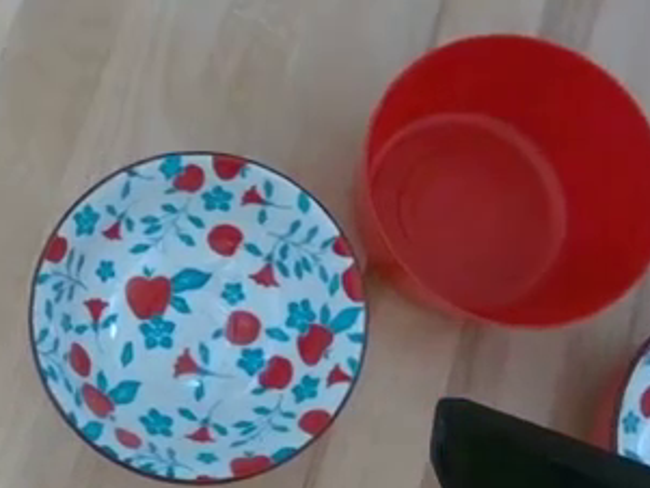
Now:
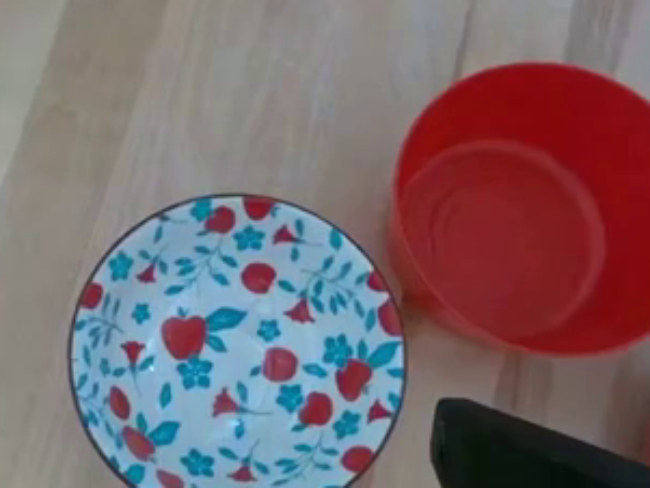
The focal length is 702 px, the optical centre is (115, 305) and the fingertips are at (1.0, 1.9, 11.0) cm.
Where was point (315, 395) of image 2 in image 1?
[276, 359]
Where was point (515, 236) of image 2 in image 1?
[480, 209]
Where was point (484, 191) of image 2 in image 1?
[453, 162]
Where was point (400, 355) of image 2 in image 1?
[362, 320]
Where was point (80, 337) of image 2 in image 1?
[43, 292]
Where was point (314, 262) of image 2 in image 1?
[281, 225]
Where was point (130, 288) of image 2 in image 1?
[95, 244]
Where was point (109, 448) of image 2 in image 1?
[67, 404]
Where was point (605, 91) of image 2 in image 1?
[576, 68]
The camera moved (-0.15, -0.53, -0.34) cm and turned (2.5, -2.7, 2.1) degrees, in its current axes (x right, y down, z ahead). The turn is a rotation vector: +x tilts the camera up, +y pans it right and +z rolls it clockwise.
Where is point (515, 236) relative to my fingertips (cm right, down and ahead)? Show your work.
Match in image 1: (480, 209)
Lens distortion: small, but the shift is too small to rely on once the turn is undone
Estimated depth ~ 30.7 cm
Right of the camera = (x - centre x) * depth / focal length = (515 - 115) * 30.7 / 702 = 17.5 cm
Down from the camera = (y - centre y) * depth / focal length = (236 - 305) * 30.7 / 702 = -3.0 cm
From the fingertips = (right, down, depth) - fingertips = (17.5, -3.0, 30.7) - (1.0, 1.9, 11.0) = (16.5, -4.9, 19.7) cm
Between the fingers? no
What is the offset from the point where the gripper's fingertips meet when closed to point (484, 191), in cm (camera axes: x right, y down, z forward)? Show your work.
Match in image 1: (453, 162)
Lens distortion: small
With the camera's turn undone = (453, 162) rotated by (-2.5, 2.7, -2.1) degrees = (487, 178)
Shift in y = 178 - 191 = -13 px
Pixels from centre = 178 - 305 = -127 px
Depth = (focal length * move down - pixels from centre * move ahead) / shift = (702 * (-0.53) - (-127) * (-0.34)) / (-13) = (-372.06 - 43.18) / (-13) = -415.24 / (-13) = 31.9 cm
Right of the camera = (x - centre x) * depth / focal length = (484 - 115) * 31.9 / 702 = 16.8 cm
Down from the camera = (y - centre y) * depth / focal length = (191 - 305) * 31.9 / 702 = -5.2 cm
From the fingertips = (right, down, depth) - fingertips = (16.8, -5.2, 31.9) - (1.0, 1.9, 11.0) = (15.8, -7.1, 20.9) cm
Between the fingers? no
